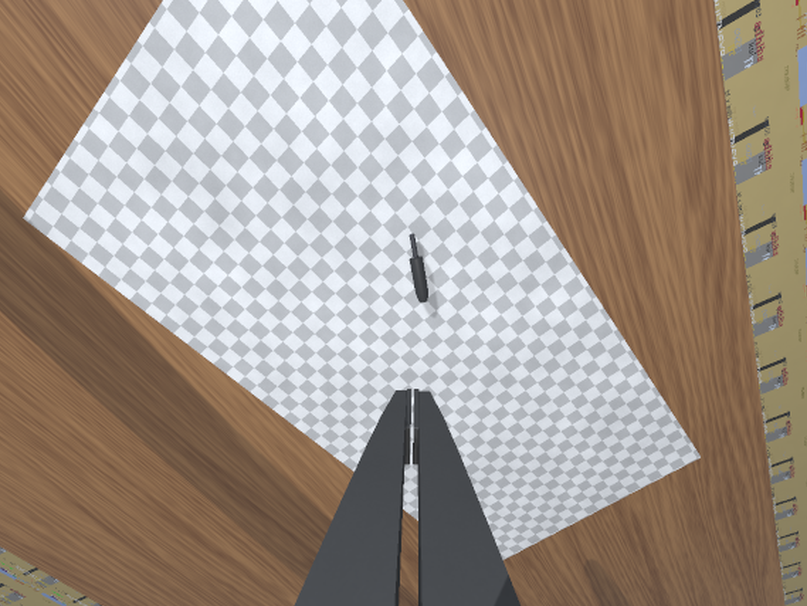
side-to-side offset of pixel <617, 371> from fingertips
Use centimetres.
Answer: right by 18.7
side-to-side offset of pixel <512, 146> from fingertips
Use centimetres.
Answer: right by 6.8
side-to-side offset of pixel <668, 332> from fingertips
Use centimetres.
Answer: right by 22.4
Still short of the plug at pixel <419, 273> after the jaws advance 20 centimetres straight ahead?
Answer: Nope.
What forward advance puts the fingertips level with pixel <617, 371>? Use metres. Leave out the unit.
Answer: 0.172
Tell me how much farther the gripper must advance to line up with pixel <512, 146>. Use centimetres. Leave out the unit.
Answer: 17.0
